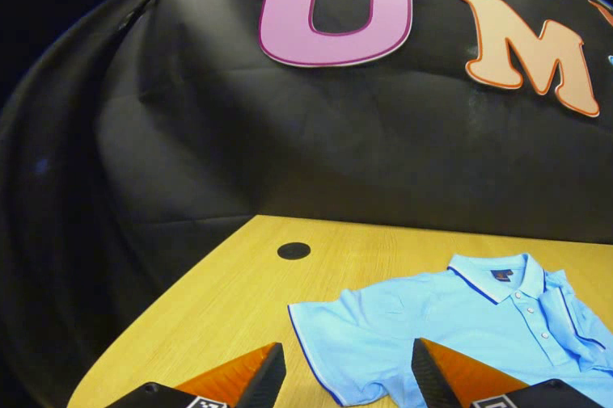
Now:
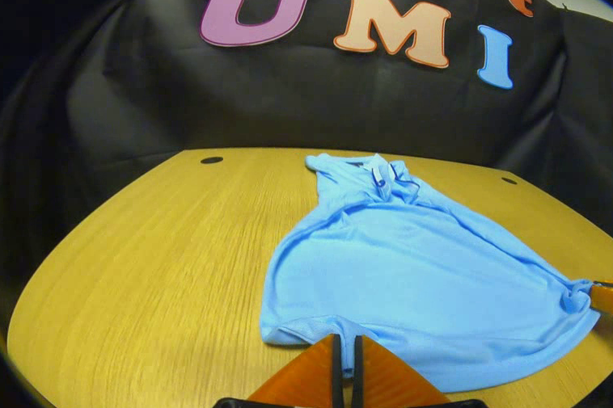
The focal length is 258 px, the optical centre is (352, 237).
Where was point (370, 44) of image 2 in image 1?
[515, 77]
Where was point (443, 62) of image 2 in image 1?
[594, 109]
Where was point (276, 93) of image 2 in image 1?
[387, 143]
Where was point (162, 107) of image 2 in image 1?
[218, 153]
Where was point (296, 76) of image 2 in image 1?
[415, 118]
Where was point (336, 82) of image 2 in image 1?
[473, 131]
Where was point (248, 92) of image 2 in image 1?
[344, 139]
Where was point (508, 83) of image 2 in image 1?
out of view
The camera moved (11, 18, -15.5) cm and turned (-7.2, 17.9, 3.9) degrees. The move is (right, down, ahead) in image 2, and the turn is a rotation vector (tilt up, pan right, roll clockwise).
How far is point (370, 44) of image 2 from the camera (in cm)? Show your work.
Match in image 1: (515, 77)
Lens distortion: too large to triangulate
Depth ≈ 48.3 cm
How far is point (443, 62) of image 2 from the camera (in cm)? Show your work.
Match in image 1: (594, 109)
Lens distortion: too large to triangulate
Depth ≈ 52.7 cm
